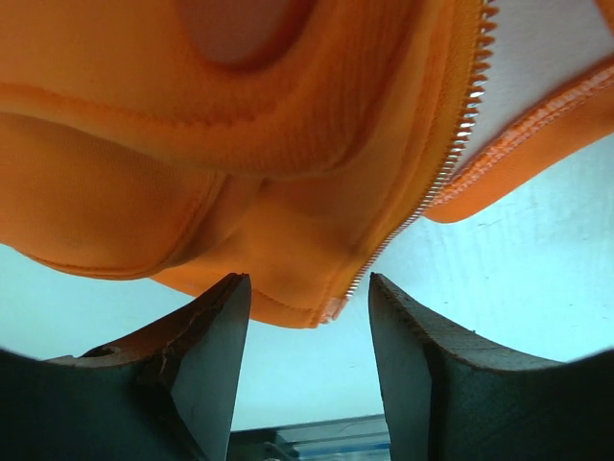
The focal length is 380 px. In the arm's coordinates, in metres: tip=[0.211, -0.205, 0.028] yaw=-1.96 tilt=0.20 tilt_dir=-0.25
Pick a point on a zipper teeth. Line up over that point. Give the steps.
Zipper teeth: at (465, 122)
Spot straight below the gripper: (307, 279)
Error right in the image ≈ 0.044 m
Error up in the image ≈ 0.067 m
Image right, in the arm's axes = (cos(yaw), sin(yaw)) = (cos(-1.96), sin(-1.96)) = (-0.379, -0.925)
Image up, in the arm's axes = (-sin(yaw), cos(yaw)) = (0.925, -0.379)
Move = error right * image right + error up * image up = 0.044 * (-0.379, -0.925) + 0.067 * (0.925, -0.379) = (0.045, -0.066) m
Target = tip + move = (0.211, -0.205) + (0.045, -0.066) = (0.256, -0.271) m
Distance to move = sqrt(0.045^2 + (-0.066)^2) = 0.080 m
Lined up before the move (within 0.02 m)? 0.080 >= 0.02, so no
